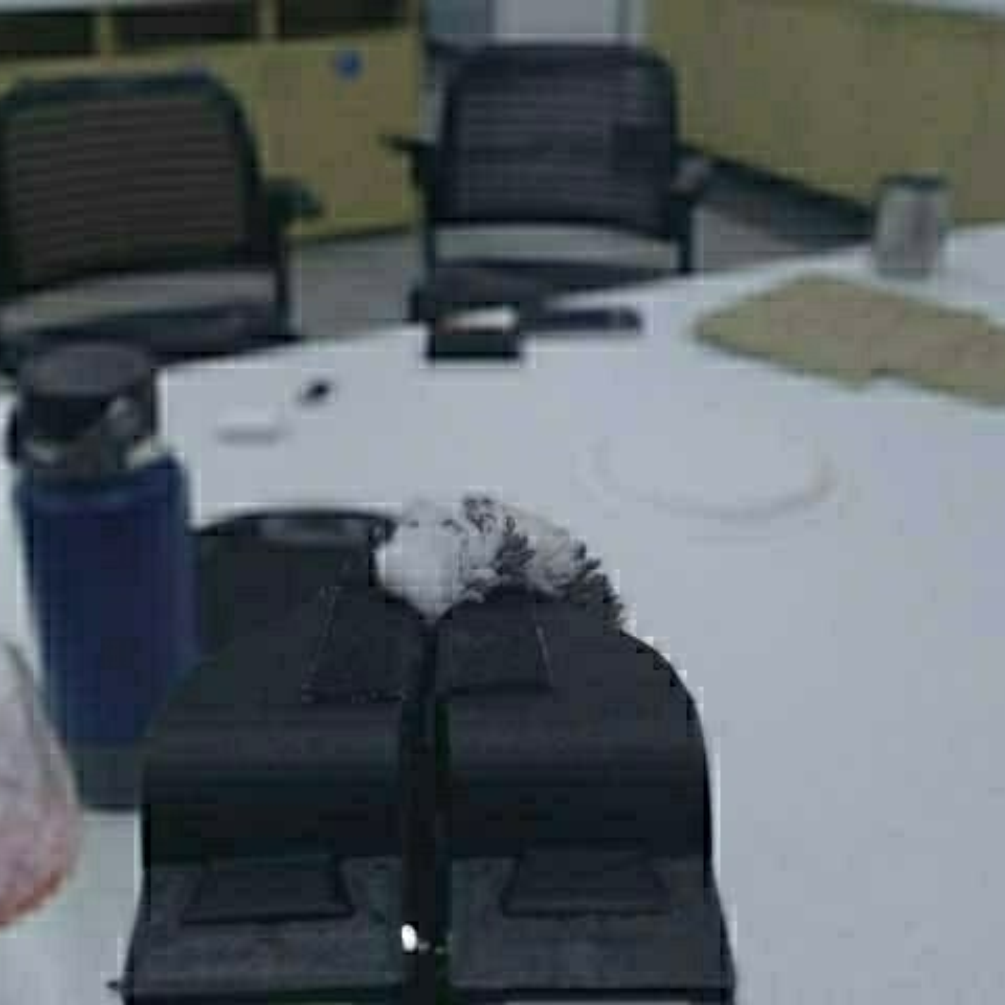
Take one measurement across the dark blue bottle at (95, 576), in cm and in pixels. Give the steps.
True size ≈ 7.8 cm
Endpoints: (30, 587), (193, 562)
Size in the image = √((193 − 30)² + (587 − 562)²) = 165 px
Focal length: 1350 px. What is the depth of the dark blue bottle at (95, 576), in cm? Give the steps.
Depth = focal length × true size / size in the image = 1350 × 7.8 / 165 = 63.8 cm
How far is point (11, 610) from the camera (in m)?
0.87
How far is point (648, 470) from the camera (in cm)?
103.9
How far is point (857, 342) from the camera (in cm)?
127.0
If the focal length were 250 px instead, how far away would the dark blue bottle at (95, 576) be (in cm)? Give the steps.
Depth = focal length × true size / size in the image = 250 × 7.8 / 165 = 11.8 cm
